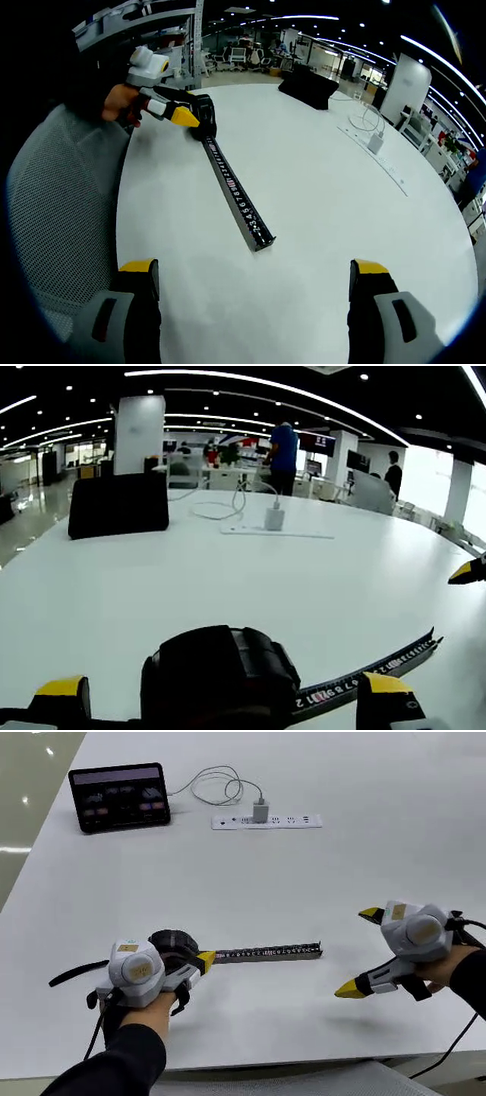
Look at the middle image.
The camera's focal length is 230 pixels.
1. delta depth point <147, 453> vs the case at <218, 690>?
4.34 metres
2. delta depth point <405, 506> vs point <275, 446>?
1.37 metres
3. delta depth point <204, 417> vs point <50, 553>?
5.05 metres
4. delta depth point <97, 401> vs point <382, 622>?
3.12 metres
